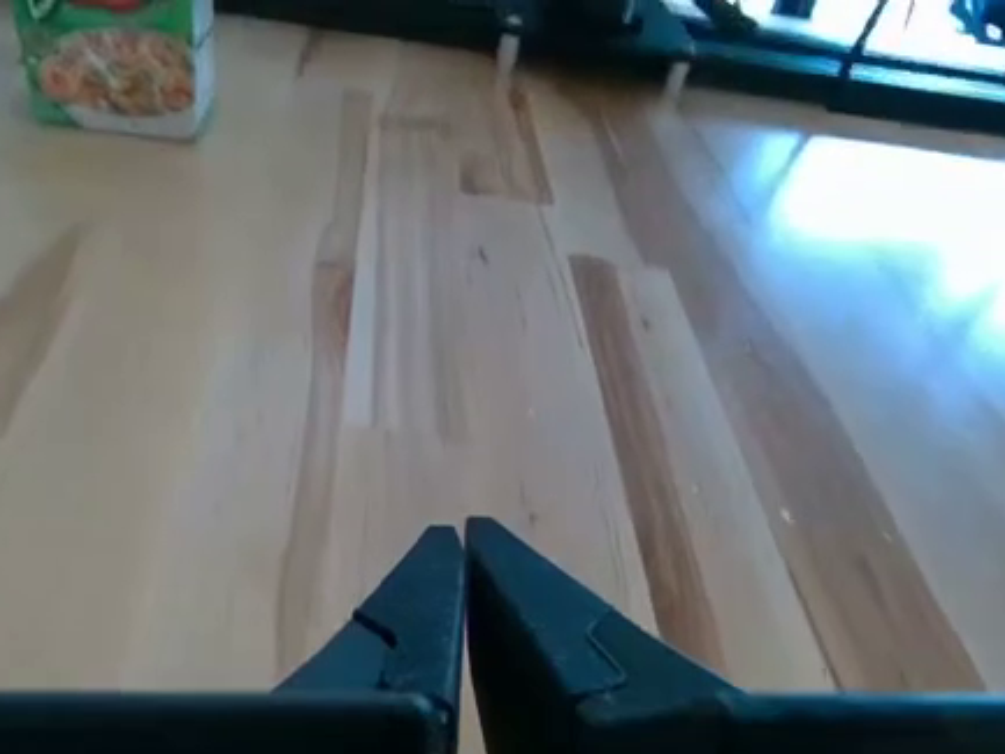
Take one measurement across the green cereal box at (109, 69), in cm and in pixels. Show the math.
Actual size: about 7.7 cm
Edge pixels: (26, 69), (212, 69)
Apparent size = 212 - 26 = 186 px
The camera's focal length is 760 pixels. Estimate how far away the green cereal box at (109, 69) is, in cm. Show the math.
Distance from the camera = focal length * actual size / apparent size = 760 * 7.7 / 186 = 31.5 cm
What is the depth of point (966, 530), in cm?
23.7
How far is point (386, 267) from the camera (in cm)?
29.3
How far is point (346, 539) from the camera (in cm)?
20.2
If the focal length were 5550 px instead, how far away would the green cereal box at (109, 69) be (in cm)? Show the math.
Distance from the camera = focal length * actual size / apparent size = 5550 * 7.7 / 186 = 229.8 cm
